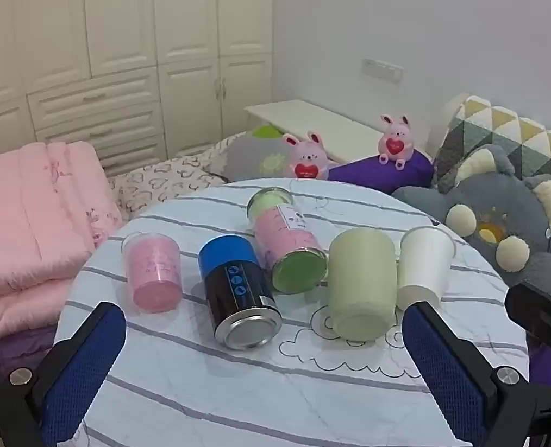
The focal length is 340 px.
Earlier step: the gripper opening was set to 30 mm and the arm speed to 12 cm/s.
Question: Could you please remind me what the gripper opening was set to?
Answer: 30 mm.

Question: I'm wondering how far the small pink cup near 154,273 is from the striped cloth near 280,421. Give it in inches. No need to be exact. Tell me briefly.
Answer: 7in

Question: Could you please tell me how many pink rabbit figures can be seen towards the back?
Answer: Two pink rabbits.

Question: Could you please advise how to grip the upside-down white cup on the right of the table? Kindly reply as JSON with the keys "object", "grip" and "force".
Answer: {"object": "upside-down white cup", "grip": "close the jaws evenly around its sides", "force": "gentle, to avoid crushing it"}

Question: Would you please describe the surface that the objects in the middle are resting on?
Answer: They are resting on a rounded table with a white covering marked with dark stripes.

